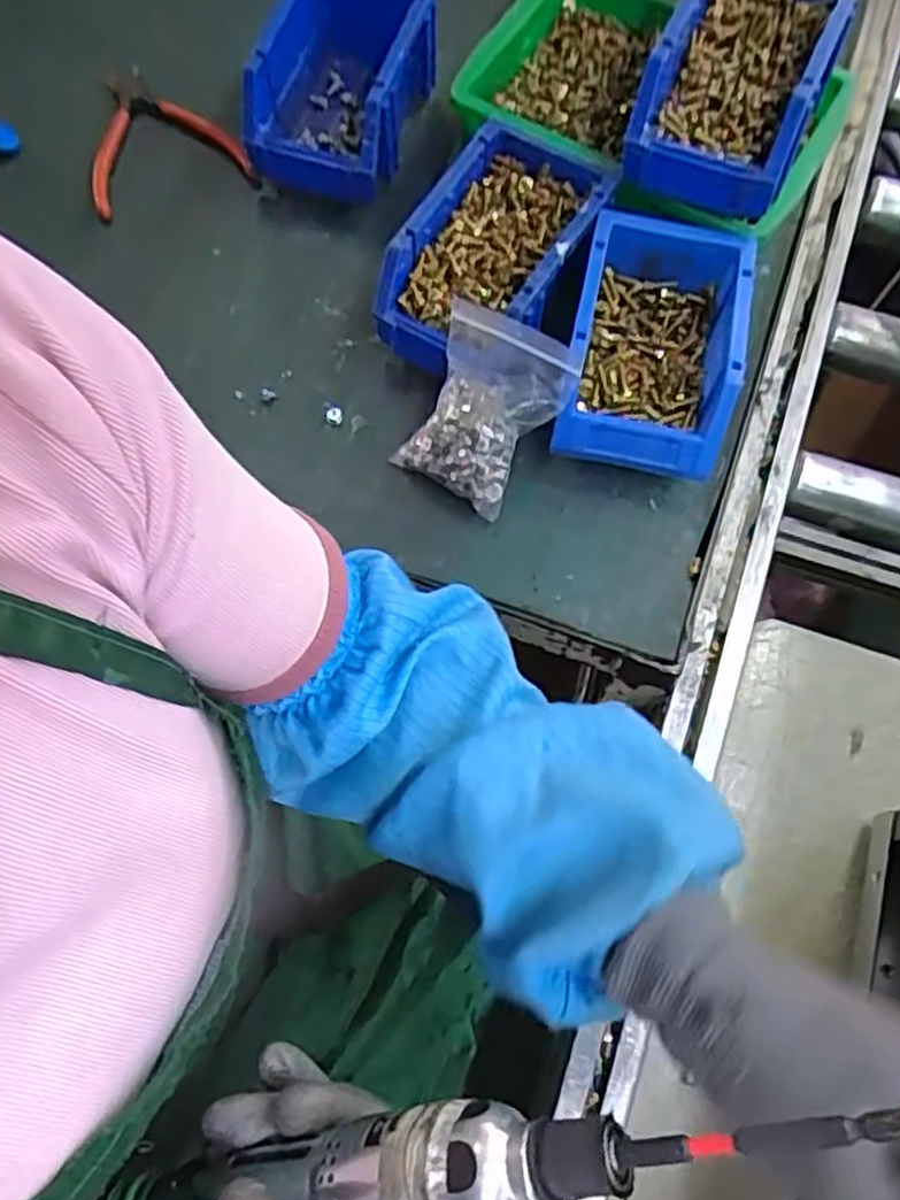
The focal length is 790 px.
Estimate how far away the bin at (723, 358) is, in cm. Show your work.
Edge pixels: (682, 224), (633, 470)
Real span ≈ 17.1 cm
Apparent span = √((682 − 633)² + (470 − 224)²) = 251 px
Distance = focal length × real span ÷ apparent span = 790 × 17.1 ÷ 251 = 53.8 cm
